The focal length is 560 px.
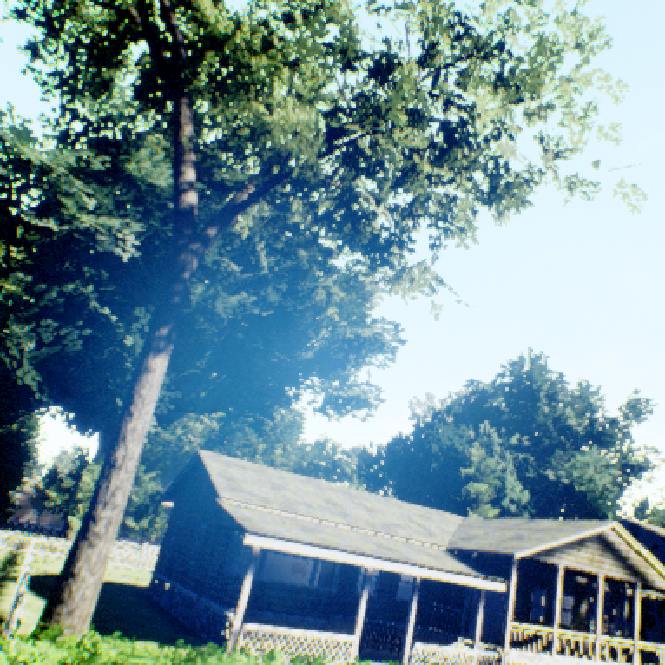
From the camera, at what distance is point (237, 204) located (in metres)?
12.8

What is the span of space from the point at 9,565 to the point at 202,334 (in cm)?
2168

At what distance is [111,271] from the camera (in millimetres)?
47272

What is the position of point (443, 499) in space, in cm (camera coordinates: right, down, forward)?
(1200, 1777, 5678)

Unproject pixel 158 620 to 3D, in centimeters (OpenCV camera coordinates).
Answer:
(-611, 1051, 2073)

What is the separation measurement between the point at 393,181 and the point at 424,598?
18812mm

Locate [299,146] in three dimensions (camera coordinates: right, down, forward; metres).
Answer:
(-0.53, -3.53, 11.11)

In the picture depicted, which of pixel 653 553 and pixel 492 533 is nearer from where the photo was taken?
pixel 492 533

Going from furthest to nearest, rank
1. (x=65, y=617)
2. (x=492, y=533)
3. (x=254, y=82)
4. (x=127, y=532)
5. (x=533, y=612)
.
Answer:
1. (x=127, y=532)
2. (x=533, y=612)
3. (x=492, y=533)
4. (x=254, y=82)
5. (x=65, y=617)

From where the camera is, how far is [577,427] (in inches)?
2286

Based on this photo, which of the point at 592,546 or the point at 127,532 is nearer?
the point at 592,546

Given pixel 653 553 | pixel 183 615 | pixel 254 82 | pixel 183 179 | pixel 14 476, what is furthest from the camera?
pixel 14 476

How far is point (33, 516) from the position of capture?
279 feet

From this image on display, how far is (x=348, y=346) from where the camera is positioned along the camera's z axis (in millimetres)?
50867

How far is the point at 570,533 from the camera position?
21.2 meters

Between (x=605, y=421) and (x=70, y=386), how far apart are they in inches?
2229

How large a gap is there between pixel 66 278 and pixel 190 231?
113 ft

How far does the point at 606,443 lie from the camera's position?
5796 cm

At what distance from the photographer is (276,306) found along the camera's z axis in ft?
168

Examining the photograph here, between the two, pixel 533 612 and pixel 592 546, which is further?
pixel 533 612

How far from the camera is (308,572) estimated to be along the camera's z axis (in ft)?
105

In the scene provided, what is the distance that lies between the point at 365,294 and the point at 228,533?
35.1m

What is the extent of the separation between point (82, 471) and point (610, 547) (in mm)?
37867
